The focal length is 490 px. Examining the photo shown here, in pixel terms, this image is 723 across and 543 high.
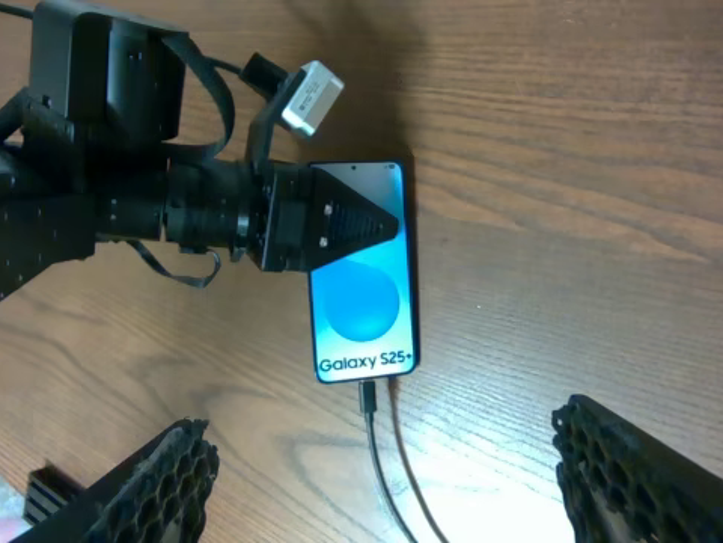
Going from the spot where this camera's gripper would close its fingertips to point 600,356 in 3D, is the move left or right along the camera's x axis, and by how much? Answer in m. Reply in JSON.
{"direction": "right", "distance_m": 0.150}

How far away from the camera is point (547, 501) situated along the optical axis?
321 mm

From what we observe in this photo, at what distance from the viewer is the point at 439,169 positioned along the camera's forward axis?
36.1 cm

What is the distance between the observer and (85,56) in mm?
230

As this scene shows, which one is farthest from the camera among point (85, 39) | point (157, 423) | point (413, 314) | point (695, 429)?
point (157, 423)

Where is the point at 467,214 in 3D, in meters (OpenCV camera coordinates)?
(0.076, -0.040, 0.349)

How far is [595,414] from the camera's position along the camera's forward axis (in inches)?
3.27

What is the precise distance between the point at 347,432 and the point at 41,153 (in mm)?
285

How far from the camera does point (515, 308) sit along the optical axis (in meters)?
0.333

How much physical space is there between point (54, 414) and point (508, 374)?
21.83 inches

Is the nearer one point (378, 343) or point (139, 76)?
point (139, 76)

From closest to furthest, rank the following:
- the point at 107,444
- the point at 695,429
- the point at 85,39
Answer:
the point at 85,39 < the point at 695,429 < the point at 107,444

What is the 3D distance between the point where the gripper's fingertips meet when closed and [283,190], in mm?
213

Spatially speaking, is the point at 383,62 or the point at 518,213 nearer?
the point at 518,213

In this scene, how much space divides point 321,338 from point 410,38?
238 millimetres

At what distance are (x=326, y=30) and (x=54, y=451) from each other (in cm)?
57.8

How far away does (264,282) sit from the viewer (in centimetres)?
43.9

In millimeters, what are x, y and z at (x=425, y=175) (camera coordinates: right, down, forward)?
(48, -71, 365)

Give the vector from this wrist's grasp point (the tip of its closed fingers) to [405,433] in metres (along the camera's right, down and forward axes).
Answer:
(0.033, 0.089, 0.277)

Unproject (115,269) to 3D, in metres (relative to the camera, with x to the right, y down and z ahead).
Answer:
(-0.273, -0.002, 0.543)

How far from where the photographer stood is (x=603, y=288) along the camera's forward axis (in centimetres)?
30.6

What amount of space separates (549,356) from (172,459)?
285 millimetres

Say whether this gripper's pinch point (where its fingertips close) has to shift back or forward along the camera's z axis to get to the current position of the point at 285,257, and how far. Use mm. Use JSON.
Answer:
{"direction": "forward", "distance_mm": 207}

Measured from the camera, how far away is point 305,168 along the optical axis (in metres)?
0.300

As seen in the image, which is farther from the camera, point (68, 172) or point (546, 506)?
point (546, 506)

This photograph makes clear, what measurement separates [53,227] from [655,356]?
0.339m

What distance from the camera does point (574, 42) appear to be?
316 mm
